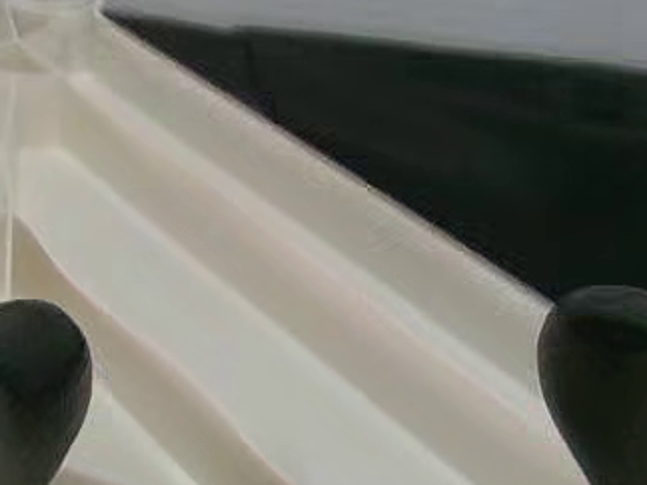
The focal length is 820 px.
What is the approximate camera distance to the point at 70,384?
88 millimetres

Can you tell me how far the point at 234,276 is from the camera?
11.50 inches

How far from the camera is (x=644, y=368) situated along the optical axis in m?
0.084

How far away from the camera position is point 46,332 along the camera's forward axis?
87 millimetres

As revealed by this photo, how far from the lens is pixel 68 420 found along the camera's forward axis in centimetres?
8.9

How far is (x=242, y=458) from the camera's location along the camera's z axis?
0.220 metres

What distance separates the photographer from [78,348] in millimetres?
93

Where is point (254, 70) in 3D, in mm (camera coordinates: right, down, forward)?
(-45, -108, 521)

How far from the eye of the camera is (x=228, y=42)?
21.68 inches

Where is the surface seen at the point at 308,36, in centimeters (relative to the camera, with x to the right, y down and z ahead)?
(-1.3, -14.7, 59.4)

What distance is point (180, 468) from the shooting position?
0.720ft

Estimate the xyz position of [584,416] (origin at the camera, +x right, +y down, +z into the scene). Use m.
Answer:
(0.029, 0.020, 0.096)
